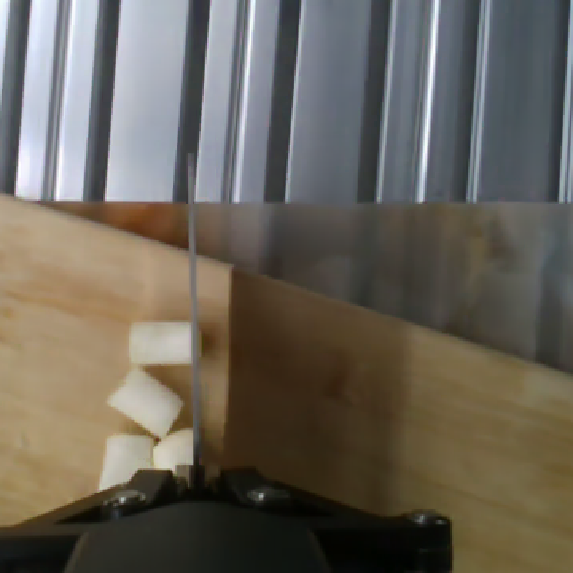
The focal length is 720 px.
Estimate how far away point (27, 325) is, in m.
0.296
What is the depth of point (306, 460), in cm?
29.1
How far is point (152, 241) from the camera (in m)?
0.298
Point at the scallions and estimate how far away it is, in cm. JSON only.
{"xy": [150, 397], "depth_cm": 28.1}
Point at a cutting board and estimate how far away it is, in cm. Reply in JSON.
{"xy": [443, 430], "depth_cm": 28.9}
